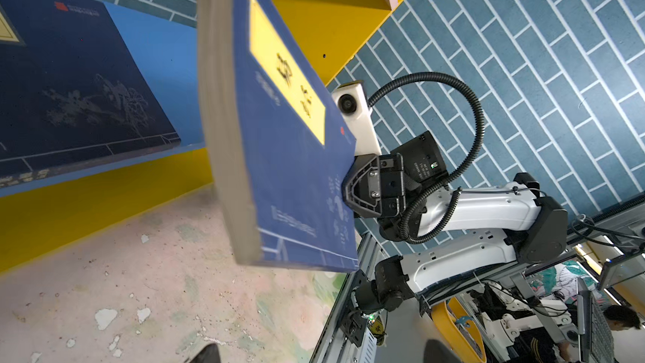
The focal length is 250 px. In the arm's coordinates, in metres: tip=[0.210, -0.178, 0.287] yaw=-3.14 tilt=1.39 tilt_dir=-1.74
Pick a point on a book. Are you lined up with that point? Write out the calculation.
Book: at (279, 138)
Going straight down, the gripper lands: below the picture
Error right in the picture ≈ -0.046 m
Error up in the picture ≈ 0.064 m
Picture right, in the arm's axes = (cos(yaw), sin(yaw)) = (cos(-3.14), sin(-3.14)) = (-1.000, -0.002)
Picture up, in the arm's axes = (-sin(yaw), cos(yaw)) = (0.002, -1.000)
Move = error right × picture right + error up × picture up = -0.046 × (-1.000, -0.002) + 0.064 × (0.002, -1.000) = (0.046, -0.064) m
Target = tip + move = (0.210, -0.178) + (0.046, -0.064) = (0.256, -0.242) m
Length of the move = √(0.046² + (-0.064)²) = 0.079 m
Lined up (within 0.02 m)? 0.079 ≥ 0.02, so no
